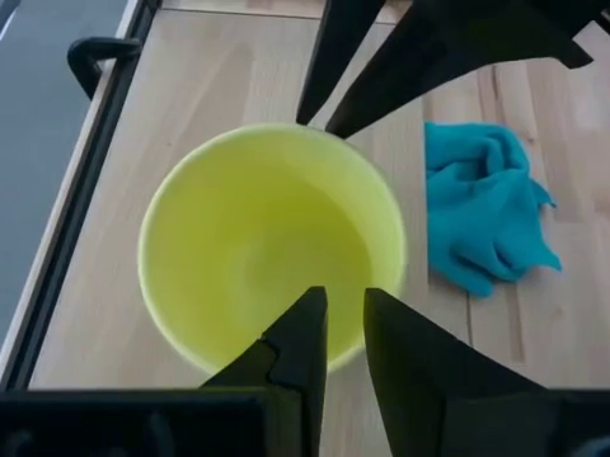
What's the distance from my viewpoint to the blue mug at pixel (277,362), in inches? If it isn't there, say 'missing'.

missing

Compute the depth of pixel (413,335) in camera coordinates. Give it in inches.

3 inches.

